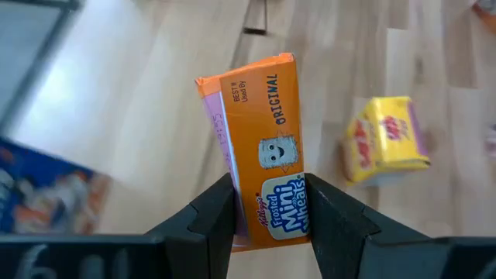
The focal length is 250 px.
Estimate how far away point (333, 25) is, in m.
0.44
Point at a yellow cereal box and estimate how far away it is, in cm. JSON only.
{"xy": [384, 151], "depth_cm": 23.6}
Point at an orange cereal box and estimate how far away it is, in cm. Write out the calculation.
Pixel: (249, 95)
Edges: (244, 66), (284, 245)
Apparent size = √((284 − 244)² + (245 − 66)²) = 183 px
Physical size ≈ 6.6 cm
Distance = focal length × physical size / apparent size = 250 × 6.6 / 183 = 9.0 cm
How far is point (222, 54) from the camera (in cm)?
25.6
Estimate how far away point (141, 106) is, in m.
0.24
